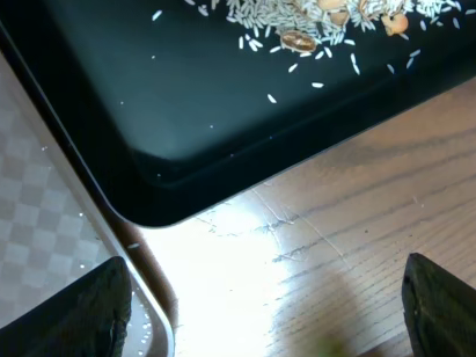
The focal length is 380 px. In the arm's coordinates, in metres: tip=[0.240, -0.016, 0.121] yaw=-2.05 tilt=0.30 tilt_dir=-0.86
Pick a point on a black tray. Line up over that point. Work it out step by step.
Black tray: pixel (171, 130)
Going straight down, the gripper lands at: (238, 191)
Error right in the image ~ -0.036 m
Error up in the image ~ 0.029 m
Image right, in the arm's axes = (cos(yaw), sin(yaw)) = (cos(-2.05), sin(-2.05)) = (-0.461, -0.887)
Image up, in the arm's axes = (-sin(yaw), cos(yaw)) = (0.887, -0.461)
Move = error right * image right + error up * image up = -0.036 * (-0.461, -0.887) + 0.029 * (0.887, -0.461) = (0.042, 0.019) m
Target = tip + move = (0.240, -0.016) + (0.042, 0.019) = (0.282, 0.003) m
Length of the move = sqrt(0.042**2 + 0.019**2) = 0.046 m
Already lined up (within 0.02 m)? 0.046 >= 0.02, so no
